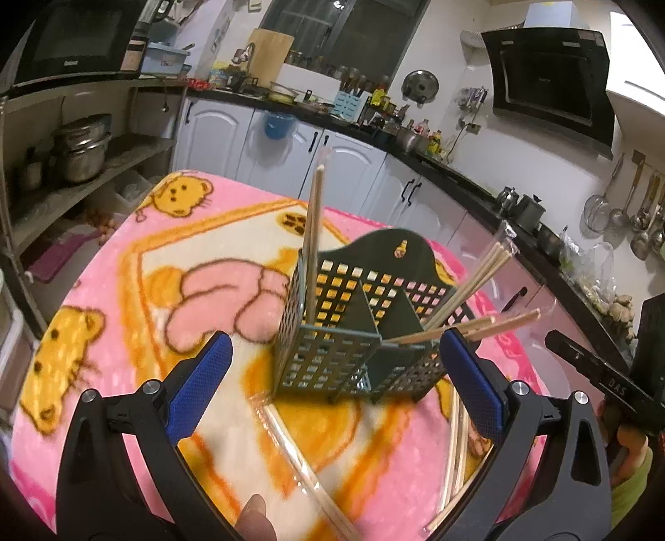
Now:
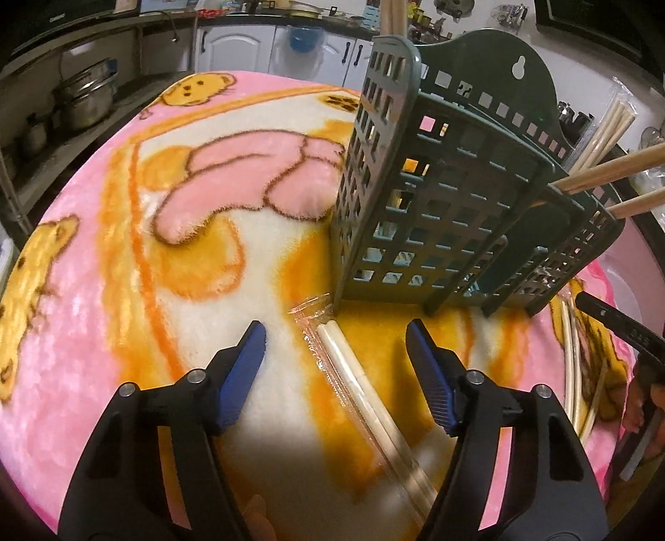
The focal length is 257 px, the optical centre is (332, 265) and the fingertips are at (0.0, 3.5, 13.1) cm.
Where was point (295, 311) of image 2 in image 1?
[252, 398]
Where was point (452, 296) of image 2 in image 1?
[342, 393]
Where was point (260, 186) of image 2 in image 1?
[231, 315]
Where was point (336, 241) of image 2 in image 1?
[275, 360]
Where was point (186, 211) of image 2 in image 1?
[186, 330]
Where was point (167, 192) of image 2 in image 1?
[169, 311]
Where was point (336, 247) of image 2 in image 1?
[275, 364]
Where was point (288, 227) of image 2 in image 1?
[248, 346]
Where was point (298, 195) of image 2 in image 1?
[255, 324]
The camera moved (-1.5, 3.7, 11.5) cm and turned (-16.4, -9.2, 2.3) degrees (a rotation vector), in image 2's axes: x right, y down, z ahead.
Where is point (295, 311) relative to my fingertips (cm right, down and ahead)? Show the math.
In image 1: (252, 398)
Lens distortion: too large to triangulate
Depth by eye ≈ 12.6 cm
Right of the camera = (x - centre x) × depth / focal length = (295 - 332) × 12.6 / 257 = -1.8 cm
Down from the camera = (y - centre y) × depth / focal length = (311 - 265) × 12.6 / 257 = 2.3 cm
Offset = (right, down, depth) - fingertips = (-1.8, 2.3, 12.6) - (0.0, 3.5, 13.1) = (-1.8, -1.2, -0.5) cm
Between the fingers? maybe
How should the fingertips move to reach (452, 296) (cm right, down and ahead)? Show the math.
In image 1: (342, 393)
Lens distortion: too large to triangulate
Depth by eye ≈ 13.8 cm
Right of the camera ≈ 7.0 cm
Down from the camera ≈ 1.9 cm
Offset = (right, down, depth) - fingertips = (7.0, 1.9, 13.8) - (0.0, 3.5, 13.1) = (7.0, -1.6, 0.7) cm
Between the fingers? no
